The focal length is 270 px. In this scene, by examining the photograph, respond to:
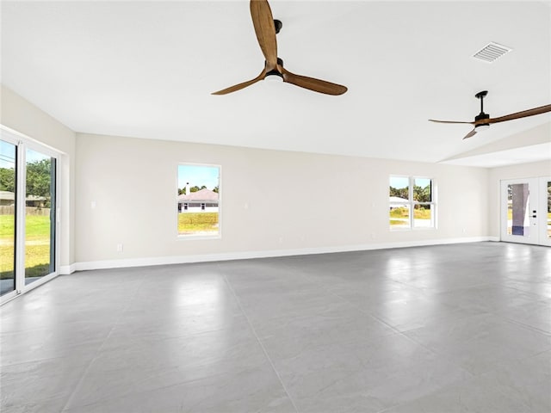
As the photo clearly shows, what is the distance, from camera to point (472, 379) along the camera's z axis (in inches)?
70.8

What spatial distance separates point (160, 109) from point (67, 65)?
53.4 inches

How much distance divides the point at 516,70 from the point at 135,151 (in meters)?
6.53

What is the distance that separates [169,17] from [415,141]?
5850mm

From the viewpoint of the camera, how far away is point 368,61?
356cm

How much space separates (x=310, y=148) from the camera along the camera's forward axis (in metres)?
6.42

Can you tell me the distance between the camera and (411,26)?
3.05 m

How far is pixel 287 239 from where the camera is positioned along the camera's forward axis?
645 cm

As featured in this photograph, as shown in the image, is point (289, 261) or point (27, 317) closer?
point (27, 317)

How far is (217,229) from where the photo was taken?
5.96 meters

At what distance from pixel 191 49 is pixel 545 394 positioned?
13.4 feet

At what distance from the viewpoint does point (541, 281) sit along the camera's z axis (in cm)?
409

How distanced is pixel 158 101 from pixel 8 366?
345cm

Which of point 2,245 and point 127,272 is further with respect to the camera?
point 127,272

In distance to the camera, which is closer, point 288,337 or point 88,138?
point 288,337

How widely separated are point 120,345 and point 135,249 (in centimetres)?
331

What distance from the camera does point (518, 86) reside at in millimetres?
4418

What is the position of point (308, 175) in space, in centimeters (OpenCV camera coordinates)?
(83, -78, 668)

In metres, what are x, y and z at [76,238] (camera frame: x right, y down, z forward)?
(-3.65, 0.59, 4.92)

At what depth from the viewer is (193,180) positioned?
228 inches

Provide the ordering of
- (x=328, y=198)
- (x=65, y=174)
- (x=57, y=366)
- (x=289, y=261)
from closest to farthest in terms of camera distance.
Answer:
(x=57, y=366)
(x=65, y=174)
(x=289, y=261)
(x=328, y=198)

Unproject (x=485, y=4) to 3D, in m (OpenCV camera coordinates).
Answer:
(2.24, -2.15, 2.85)

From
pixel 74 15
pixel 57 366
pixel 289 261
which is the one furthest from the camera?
pixel 289 261
